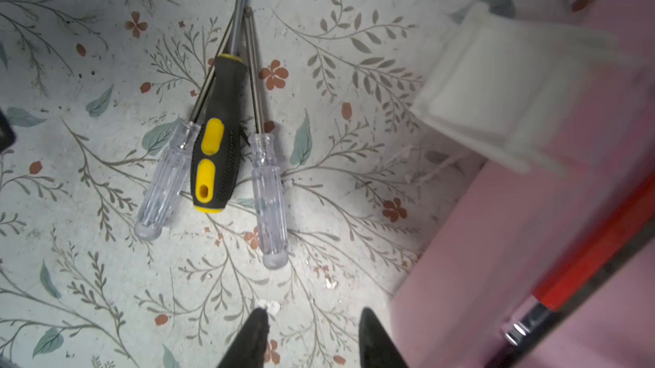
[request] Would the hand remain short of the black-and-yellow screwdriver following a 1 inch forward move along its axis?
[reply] yes
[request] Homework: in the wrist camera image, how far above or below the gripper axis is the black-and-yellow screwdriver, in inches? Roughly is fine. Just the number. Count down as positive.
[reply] -1
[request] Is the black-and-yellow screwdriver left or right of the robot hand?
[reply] left
